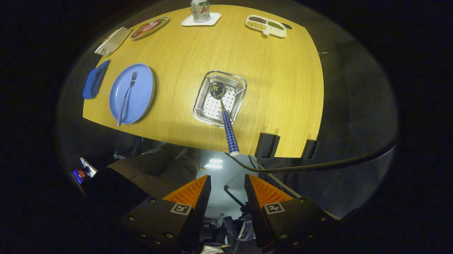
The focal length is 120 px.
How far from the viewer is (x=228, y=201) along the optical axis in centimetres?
114.4

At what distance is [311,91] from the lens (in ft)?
0.92

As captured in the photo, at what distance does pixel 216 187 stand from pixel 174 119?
3.606ft

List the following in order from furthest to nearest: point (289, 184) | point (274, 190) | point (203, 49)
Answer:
point (289, 184)
point (203, 49)
point (274, 190)

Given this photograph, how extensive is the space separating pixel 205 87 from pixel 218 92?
0.04 m

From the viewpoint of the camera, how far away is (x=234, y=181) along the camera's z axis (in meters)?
1.09

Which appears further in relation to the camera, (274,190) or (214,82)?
(214,82)

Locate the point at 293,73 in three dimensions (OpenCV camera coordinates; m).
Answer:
(0.191, -0.199, 0.268)

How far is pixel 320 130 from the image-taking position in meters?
0.41

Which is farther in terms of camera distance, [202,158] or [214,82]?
[202,158]

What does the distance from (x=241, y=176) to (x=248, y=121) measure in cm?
97.1

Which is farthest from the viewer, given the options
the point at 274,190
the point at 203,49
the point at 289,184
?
the point at 289,184

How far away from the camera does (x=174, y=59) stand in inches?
9.60

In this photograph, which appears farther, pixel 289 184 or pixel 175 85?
pixel 289 184

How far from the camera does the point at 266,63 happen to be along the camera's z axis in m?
0.26

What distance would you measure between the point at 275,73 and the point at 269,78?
29 millimetres

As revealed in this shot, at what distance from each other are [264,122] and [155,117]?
0.984 ft

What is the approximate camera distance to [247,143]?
30.3 cm

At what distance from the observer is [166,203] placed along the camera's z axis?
0.206ft

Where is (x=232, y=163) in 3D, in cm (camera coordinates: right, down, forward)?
(2.4, 35.2, 106.4)

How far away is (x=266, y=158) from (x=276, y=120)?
12.2cm

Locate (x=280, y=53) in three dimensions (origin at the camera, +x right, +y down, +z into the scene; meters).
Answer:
(0.158, -0.280, 0.253)
